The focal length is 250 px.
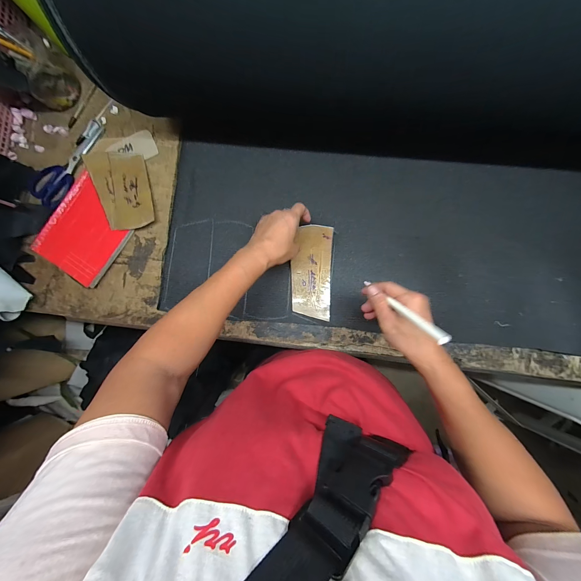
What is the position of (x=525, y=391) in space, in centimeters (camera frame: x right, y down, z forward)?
(68.7, 29.4, 74.0)

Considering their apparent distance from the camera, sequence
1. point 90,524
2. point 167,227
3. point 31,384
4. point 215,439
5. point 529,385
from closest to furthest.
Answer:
point 90,524, point 215,439, point 167,227, point 529,385, point 31,384

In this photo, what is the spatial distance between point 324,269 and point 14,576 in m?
0.425

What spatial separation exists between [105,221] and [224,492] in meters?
0.513

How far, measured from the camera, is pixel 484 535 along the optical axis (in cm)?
15.9

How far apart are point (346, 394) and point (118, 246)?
0.481 meters

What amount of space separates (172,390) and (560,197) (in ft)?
2.189

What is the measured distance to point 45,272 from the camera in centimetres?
50.3

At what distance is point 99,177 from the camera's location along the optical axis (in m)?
0.484

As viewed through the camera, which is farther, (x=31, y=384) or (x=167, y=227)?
(x=31, y=384)

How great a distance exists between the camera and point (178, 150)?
48.9 cm

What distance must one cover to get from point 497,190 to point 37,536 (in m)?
0.670

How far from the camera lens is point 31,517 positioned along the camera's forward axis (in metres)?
0.148

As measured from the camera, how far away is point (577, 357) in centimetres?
42.6

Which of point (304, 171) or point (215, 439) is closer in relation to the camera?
point (215, 439)

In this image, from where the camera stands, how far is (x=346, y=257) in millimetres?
458

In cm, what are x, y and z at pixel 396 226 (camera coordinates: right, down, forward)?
(19.2, -11.6, 45.7)

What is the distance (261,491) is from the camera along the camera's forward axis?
0.569 ft

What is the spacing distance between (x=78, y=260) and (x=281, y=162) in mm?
421

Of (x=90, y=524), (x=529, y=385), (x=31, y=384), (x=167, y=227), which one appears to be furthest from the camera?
(x=31, y=384)

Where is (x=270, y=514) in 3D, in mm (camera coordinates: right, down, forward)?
(-13, 145, 163)

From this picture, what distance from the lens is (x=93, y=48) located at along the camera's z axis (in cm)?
31.4
